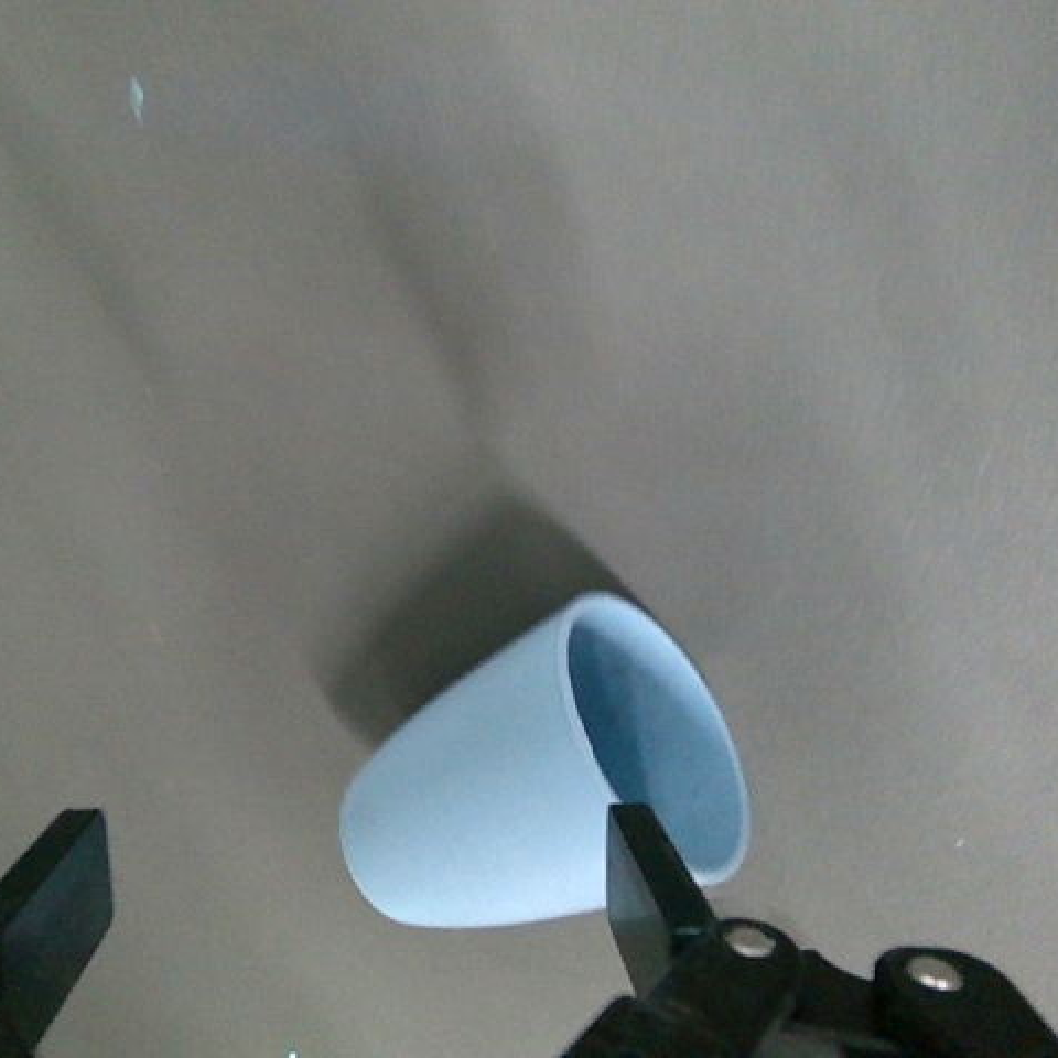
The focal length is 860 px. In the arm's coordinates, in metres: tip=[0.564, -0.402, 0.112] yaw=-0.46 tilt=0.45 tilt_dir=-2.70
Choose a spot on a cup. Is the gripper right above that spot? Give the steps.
Cup: pixel (523, 774)
Going straight down, the gripper lands at: (486, 589)
Error right in the image ≈ 0.023 m
Error up in the image ≈ -0.014 m
Image right, in the arm's axes = (cos(yaw), sin(yaw)) = (cos(-0.46), sin(-0.46)) = (0.896, -0.444)
Image up, in the arm's axes = (-sin(yaw), cos(yaw)) = (0.444, 0.896)
Move = error right × image right + error up × image up = 0.023 × (0.896, -0.444) + (-0.014) × (0.444, 0.896) = (0.014, -0.023) m
Target = tip + move = (0.564, -0.402) + (0.014, -0.023) = (0.578, -0.425) m
Distance to move = √(0.014² + (-0.023)²) = 0.027 m
Lined up (within 0.02 m)? 0.027 ≥ 0.02, so no
